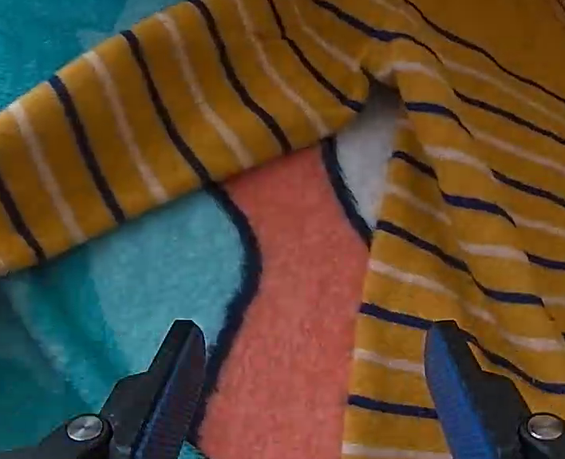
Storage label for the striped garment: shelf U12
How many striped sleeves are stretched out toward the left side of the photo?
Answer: One sleeve
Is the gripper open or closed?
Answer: Open
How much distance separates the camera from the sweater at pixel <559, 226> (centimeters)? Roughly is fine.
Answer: 24
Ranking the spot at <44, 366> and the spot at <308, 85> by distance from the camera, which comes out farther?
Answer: spot at <308, 85>
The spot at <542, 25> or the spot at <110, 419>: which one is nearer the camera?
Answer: spot at <110, 419>
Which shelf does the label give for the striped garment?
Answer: Shelf U12
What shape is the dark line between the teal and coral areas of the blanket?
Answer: It is a wavy, curving line.
